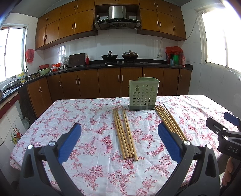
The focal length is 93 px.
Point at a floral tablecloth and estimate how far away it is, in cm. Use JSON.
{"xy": [90, 120], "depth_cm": 35.0}
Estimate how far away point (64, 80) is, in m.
1.46
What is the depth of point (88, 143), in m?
0.25
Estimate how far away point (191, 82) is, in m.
1.53
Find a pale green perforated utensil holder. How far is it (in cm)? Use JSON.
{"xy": [142, 94], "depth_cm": 38.6}
